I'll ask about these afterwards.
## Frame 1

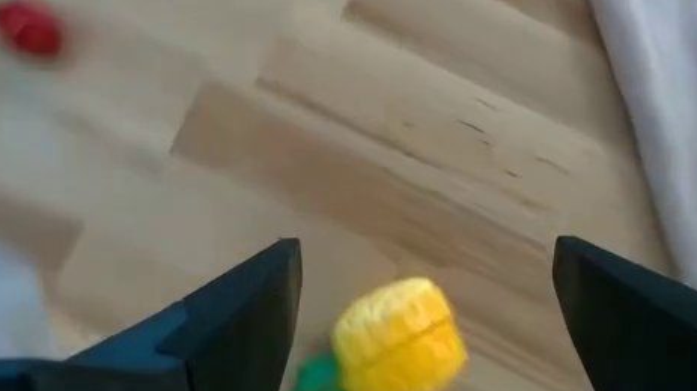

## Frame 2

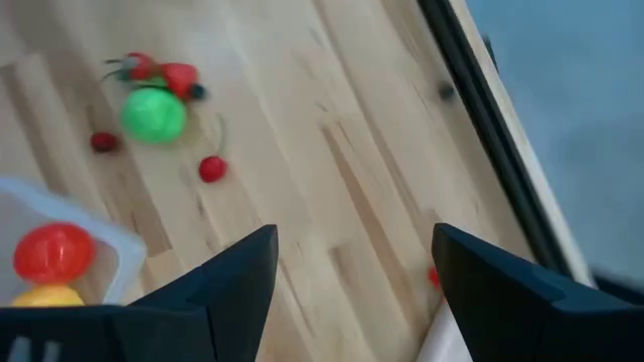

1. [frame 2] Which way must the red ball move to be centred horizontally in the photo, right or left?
right
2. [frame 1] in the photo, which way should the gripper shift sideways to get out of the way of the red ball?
right
